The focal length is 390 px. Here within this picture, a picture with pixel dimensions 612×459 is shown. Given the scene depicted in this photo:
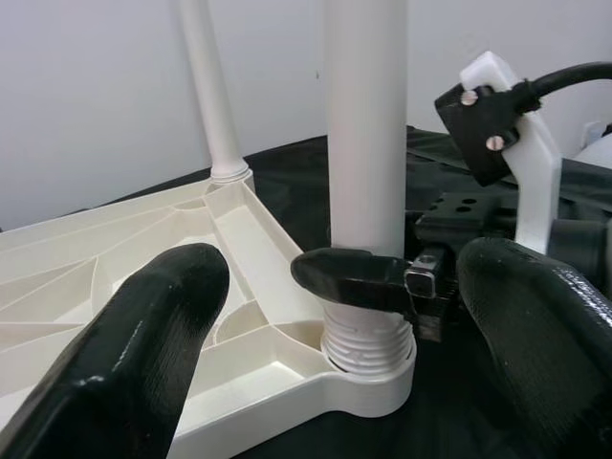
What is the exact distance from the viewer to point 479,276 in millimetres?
90

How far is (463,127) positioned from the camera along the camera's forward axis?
6.14 inches

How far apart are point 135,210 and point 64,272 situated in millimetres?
91

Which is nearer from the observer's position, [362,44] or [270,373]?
[362,44]

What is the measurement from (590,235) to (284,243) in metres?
0.217

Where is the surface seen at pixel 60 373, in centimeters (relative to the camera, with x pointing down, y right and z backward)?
(2.1, -3.6, -5.6)

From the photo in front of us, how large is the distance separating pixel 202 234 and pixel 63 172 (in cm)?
21.5

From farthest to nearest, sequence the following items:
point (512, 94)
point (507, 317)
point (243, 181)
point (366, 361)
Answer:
point (243, 181), point (366, 361), point (512, 94), point (507, 317)

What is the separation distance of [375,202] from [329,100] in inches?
1.84

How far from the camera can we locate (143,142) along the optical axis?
0.512 m

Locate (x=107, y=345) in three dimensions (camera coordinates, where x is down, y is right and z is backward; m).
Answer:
(0.018, -0.031, -0.059)

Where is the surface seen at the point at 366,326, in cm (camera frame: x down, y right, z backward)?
(4.8, 2.8, -19.0)

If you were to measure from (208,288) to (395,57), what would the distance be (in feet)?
0.368

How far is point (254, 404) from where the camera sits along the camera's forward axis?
20.2 centimetres

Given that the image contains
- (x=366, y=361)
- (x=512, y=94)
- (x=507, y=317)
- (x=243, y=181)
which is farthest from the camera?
(x=243, y=181)

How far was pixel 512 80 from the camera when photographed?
14.5cm

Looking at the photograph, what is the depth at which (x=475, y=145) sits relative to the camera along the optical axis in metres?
0.156

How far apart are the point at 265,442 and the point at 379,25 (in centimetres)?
20.8

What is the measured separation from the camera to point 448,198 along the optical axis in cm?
18.6

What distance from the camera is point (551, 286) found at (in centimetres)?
6.9

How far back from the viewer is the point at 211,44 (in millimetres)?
402

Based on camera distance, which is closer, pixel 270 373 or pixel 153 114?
pixel 270 373

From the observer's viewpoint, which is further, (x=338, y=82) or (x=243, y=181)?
(x=243, y=181)
